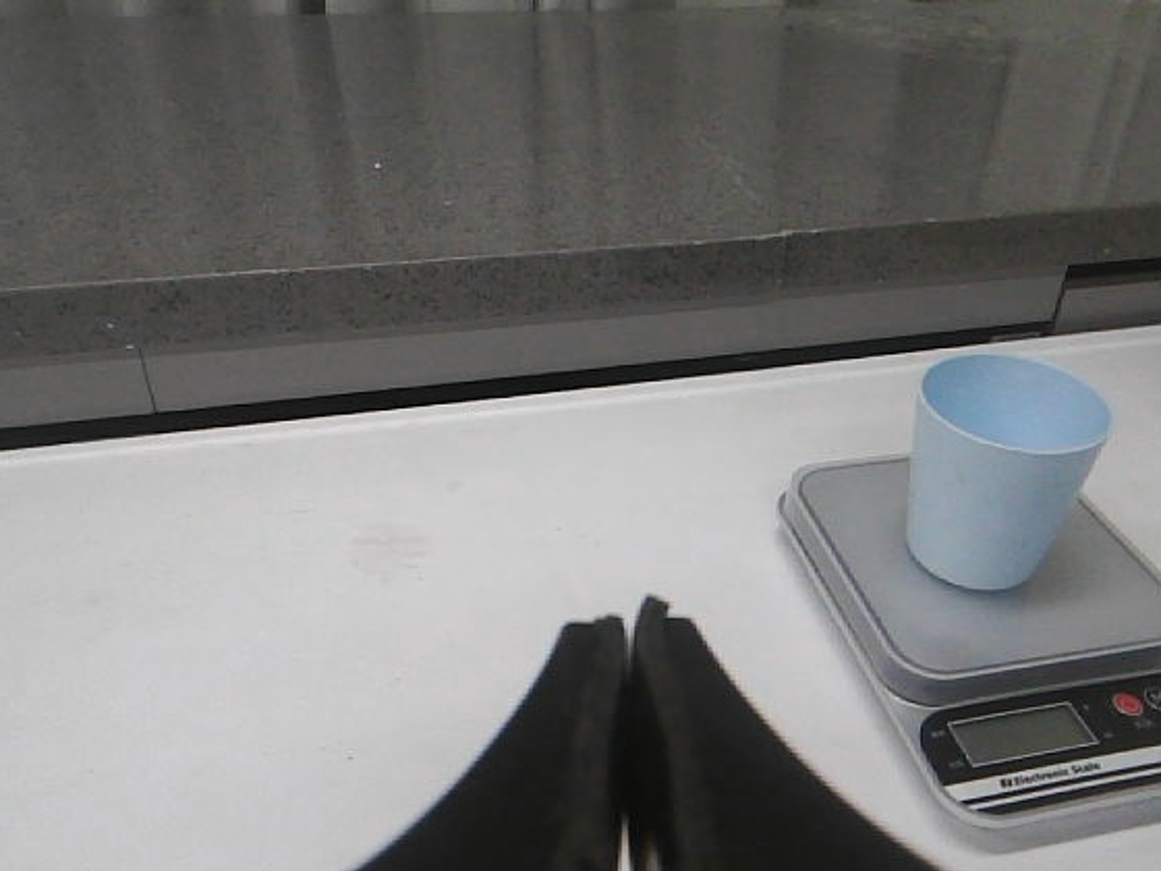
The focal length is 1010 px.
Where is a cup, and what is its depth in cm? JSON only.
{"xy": [1006, 473], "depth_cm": 39.4}
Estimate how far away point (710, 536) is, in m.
0.527
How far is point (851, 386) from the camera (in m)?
0.652
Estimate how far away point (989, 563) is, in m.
0.429
